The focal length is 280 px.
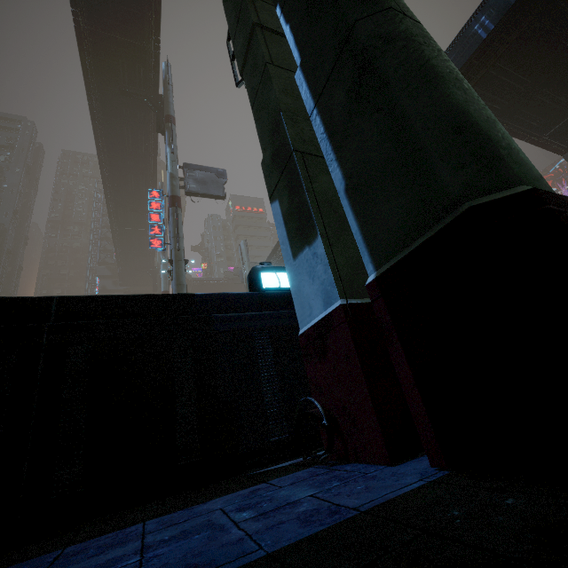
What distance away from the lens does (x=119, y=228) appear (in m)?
40.7

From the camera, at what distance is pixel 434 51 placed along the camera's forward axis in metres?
1.93

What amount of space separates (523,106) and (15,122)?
95.8m

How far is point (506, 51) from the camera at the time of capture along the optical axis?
13945 mm

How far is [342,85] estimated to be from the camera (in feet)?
7.37

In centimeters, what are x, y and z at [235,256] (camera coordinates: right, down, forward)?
(-1176, -680, 6906)

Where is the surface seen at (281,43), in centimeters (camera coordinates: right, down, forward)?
(-3, -362, 426)

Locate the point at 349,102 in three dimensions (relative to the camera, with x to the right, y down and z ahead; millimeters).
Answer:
(498, -1387, 2170)

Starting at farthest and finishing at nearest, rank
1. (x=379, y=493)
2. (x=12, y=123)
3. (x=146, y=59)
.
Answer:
(x=12, y=123) → (x=146, y=59) → (x=379, y=493)

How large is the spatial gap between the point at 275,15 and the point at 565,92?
72.4ft

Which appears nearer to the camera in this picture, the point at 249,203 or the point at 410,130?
the point at 410,130

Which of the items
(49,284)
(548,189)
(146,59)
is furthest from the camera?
(49,284)

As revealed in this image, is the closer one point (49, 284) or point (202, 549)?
point (202, 549)

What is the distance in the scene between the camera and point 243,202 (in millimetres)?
74875

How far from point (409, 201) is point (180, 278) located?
1753cm

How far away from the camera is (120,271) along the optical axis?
50.5m

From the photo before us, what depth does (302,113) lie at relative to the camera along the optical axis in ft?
11.6

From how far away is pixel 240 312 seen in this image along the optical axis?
3.63m

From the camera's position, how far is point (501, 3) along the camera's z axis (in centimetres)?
1199

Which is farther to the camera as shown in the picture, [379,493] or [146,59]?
[146,59]

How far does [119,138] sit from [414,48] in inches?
1384

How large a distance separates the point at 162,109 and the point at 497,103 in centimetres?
2532

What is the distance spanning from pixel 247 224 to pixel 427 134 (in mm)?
72345
